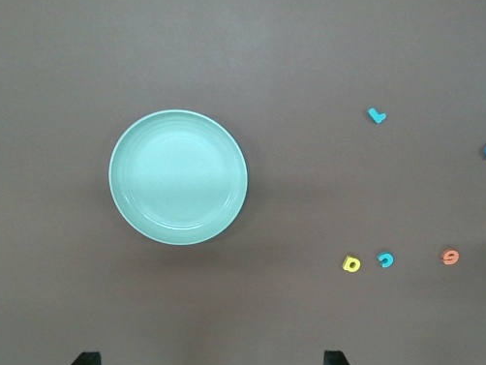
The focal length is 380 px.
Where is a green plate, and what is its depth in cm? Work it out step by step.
Position in the image: (177, 165)
Edges: (129, 128), (227, 226)
Size in pixels = √((227 − 129)² + (226 − 128)²) = 139 px
True size ≈ 19.8 cm
Depth = focal length × true size / size in pixels = 380 × 19.8 / 139 = 54.1 cm
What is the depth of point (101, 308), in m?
0.621
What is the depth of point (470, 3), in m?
0.514
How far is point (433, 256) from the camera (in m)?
0.625
